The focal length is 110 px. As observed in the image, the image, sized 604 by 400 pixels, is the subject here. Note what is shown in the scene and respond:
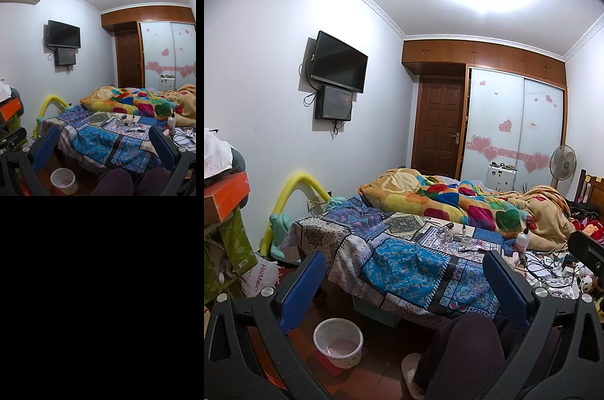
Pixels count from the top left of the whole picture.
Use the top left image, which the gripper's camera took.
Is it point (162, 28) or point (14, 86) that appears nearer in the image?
point (14, 86)

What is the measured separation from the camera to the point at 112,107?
979 mm

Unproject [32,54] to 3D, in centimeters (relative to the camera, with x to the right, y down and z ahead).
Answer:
(-88.6, -57.6, 115.6)

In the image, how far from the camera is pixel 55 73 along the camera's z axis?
153.4 centimetres

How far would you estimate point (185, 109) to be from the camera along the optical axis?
2.258 ft

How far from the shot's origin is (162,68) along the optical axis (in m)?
2.063

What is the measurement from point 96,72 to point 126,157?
2.219m

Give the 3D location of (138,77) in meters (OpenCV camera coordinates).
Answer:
(1.195, -0.623, 2.986)

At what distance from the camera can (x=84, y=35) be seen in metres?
1.974

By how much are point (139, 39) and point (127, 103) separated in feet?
6.451

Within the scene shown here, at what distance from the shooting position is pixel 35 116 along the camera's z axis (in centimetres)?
128.5

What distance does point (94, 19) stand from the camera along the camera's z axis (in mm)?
2181

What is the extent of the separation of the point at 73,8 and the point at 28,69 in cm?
156.6

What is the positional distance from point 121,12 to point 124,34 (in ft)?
2.701

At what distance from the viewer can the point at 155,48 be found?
6.625 feet

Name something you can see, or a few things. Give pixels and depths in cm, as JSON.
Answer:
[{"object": "bin", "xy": [64, 180], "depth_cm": 65.9}, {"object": "patterned cloth", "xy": [96, 138], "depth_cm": 62.8}, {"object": "scraps", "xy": [133, 129], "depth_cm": 63.5}]

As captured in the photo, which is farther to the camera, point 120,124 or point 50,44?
point 50,44

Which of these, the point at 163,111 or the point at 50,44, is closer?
the point at 163,111
